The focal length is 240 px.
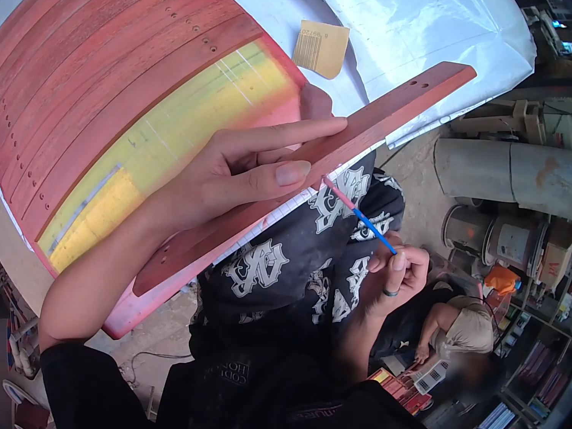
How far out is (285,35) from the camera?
0.224m

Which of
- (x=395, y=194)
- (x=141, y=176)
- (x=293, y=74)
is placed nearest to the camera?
(x=141, y=176)

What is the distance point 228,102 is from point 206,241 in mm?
145

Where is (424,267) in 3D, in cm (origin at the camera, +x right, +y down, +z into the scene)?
(15.9, 6.1, 23.0)

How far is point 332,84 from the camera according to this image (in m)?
0.254

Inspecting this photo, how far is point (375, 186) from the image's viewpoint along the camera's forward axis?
54.8 cm

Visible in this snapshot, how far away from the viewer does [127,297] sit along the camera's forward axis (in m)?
0.219

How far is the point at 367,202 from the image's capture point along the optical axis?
20.78 inches

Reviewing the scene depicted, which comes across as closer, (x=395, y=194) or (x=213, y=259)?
(x=213, y=259)

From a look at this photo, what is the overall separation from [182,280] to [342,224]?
9.75 inches

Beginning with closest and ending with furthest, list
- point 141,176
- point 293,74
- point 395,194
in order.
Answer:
1. point 141,176
2. point 293,74
3. point 395,194

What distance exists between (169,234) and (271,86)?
18.2cm

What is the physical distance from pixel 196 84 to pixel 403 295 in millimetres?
333

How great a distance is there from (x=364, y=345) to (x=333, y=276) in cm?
16.7

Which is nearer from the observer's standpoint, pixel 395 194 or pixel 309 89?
pixel 309 89

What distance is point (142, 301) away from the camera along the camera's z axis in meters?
0.224

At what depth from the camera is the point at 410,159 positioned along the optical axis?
1148 millimetres

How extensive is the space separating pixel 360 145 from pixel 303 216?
0.669ft

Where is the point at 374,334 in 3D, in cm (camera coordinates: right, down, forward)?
(13.7, 18.3, 30.6)

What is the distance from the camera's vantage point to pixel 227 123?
8.76 inches

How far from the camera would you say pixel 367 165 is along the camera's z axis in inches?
13.54

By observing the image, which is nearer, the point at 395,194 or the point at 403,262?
the point at 403,262

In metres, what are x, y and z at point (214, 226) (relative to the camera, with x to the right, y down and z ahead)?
(-0.053, 0.009, 0.168)
